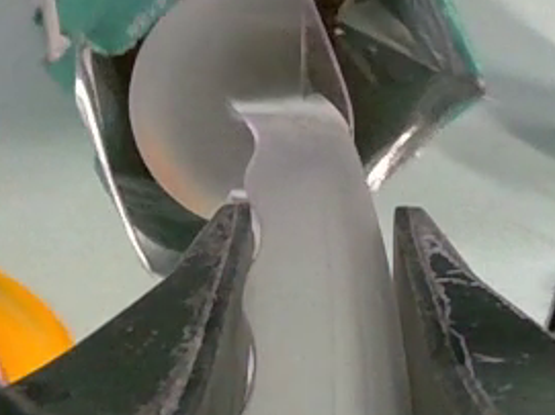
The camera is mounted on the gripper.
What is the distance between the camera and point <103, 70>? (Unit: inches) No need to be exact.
I'd say 10 in.
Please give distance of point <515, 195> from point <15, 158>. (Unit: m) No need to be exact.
About 0.35 m, straight-line.
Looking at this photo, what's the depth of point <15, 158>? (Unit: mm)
Looks like 566 mm.
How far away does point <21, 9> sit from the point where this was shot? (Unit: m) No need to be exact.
Point <21, 9> sits about 0.60 m away.
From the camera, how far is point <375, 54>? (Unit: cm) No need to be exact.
That's 28 cm.
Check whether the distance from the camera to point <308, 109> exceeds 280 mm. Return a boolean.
false
